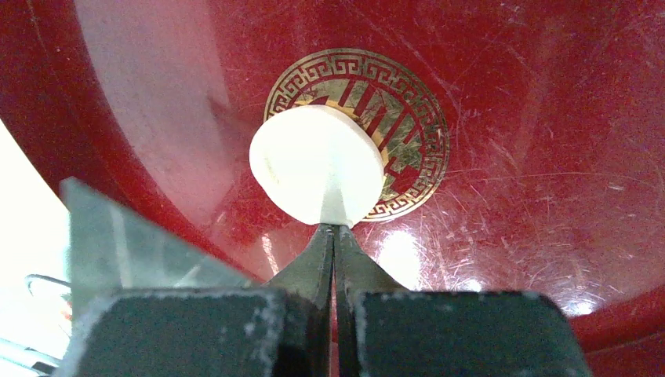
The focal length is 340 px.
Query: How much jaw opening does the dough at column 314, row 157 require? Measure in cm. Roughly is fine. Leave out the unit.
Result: 5
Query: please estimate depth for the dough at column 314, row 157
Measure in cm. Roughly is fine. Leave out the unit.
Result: 13
